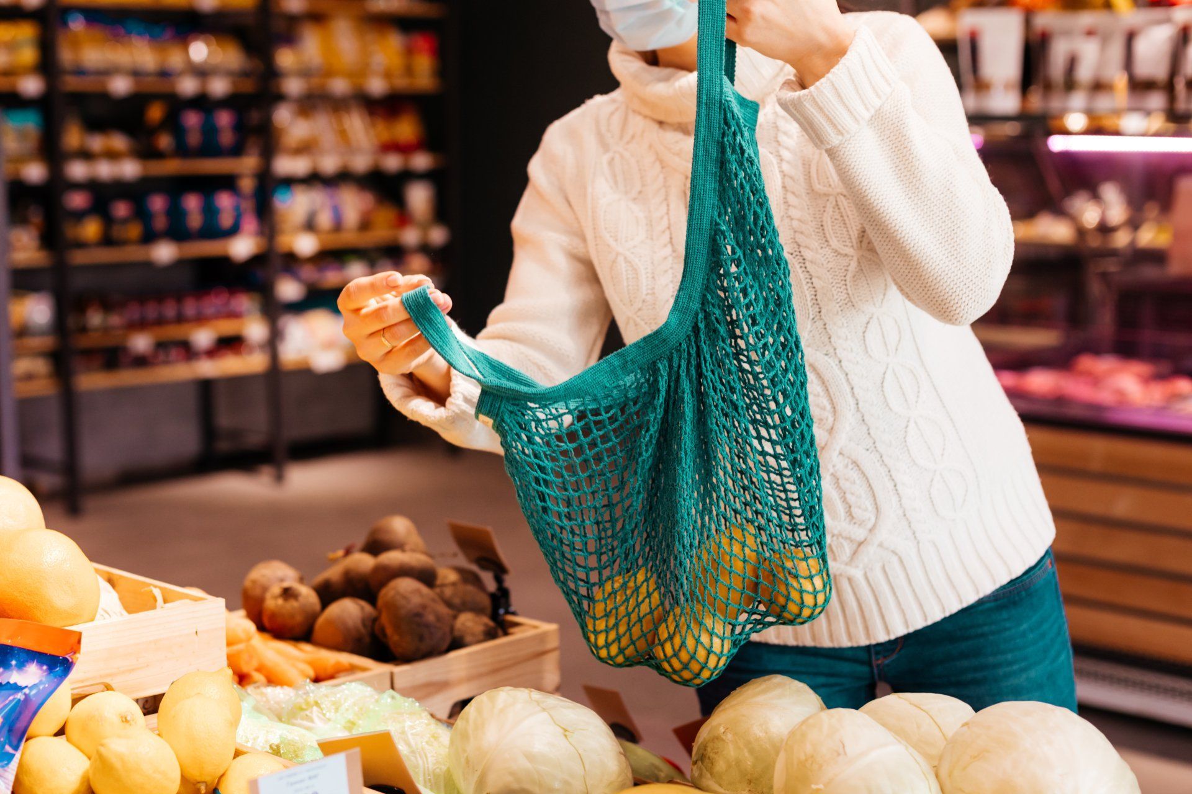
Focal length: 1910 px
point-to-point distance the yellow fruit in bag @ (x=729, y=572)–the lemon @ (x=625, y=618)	13 centimeters
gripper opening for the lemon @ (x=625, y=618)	7 centimeters
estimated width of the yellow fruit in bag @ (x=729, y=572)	6 centimeters
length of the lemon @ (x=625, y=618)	11 centimeters
